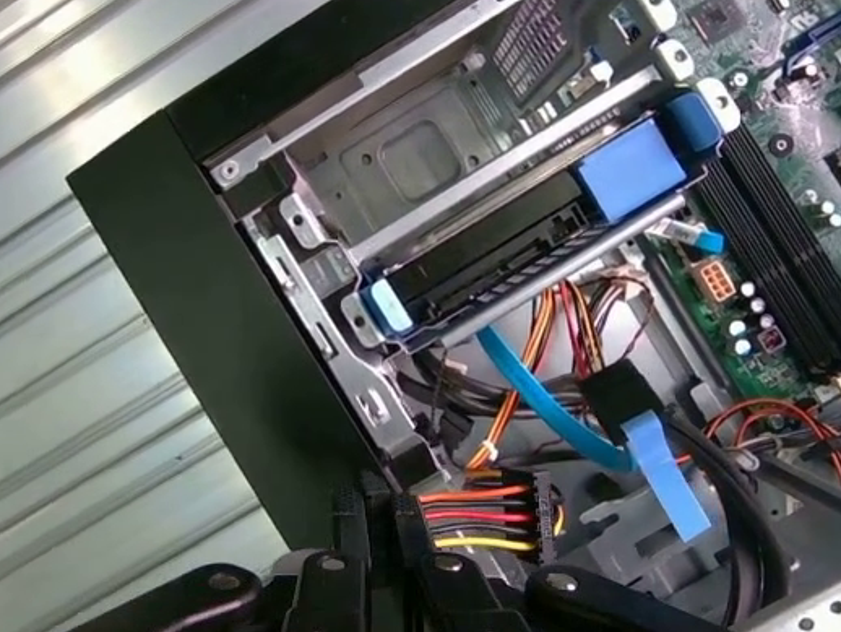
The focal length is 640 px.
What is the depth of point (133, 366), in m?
0.366
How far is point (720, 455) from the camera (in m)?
0.268
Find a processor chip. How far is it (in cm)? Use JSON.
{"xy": [718, 17], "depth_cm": 32.1}
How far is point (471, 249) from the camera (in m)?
0.197
